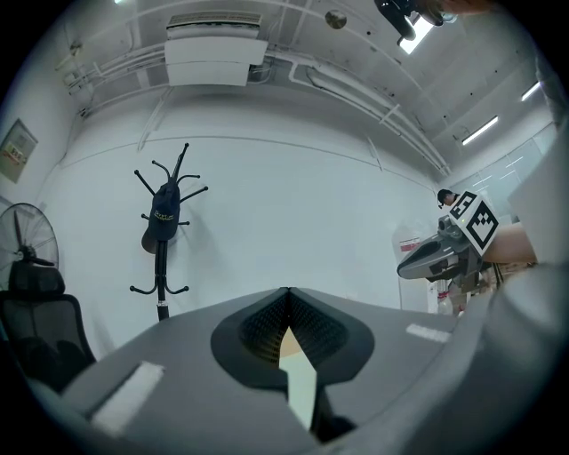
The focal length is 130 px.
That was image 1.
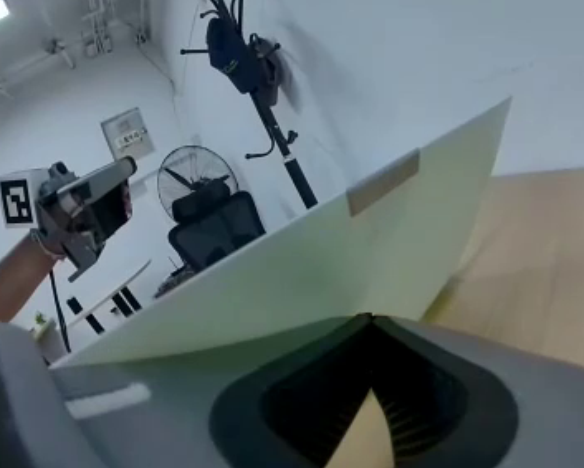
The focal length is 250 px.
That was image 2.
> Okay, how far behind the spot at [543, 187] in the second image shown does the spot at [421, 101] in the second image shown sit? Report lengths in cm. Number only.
20.5
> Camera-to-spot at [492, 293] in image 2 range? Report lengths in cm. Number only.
24.7
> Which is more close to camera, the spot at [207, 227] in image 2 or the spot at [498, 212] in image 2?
spot at [498, 212] in image 2
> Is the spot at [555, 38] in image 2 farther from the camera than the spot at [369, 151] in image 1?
Nope
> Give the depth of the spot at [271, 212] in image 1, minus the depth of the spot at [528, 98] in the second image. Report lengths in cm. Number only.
55.4
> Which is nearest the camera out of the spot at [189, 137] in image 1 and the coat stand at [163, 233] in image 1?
coat stand at [163, 233] in image 1
